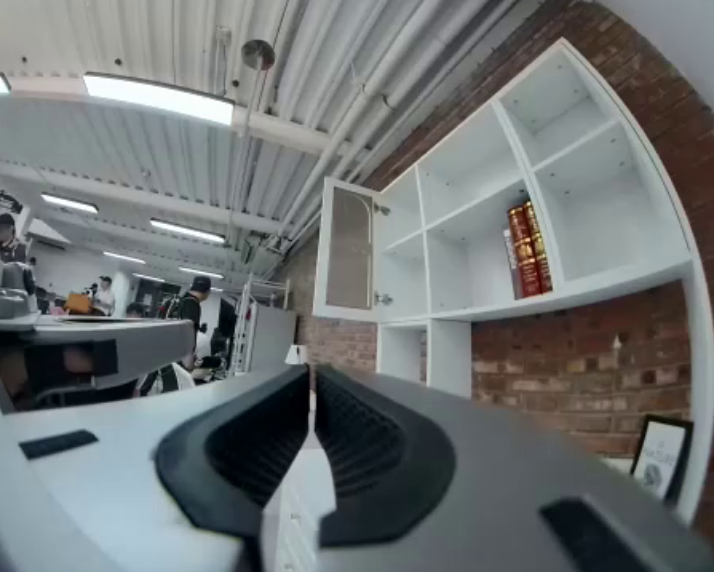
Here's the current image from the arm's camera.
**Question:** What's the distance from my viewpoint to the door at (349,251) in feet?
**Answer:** 3.4 feet.

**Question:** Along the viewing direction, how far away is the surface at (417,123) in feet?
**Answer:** 4.6 feet.

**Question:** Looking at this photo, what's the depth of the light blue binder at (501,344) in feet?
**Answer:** No light blue binder in view, so I can't say.

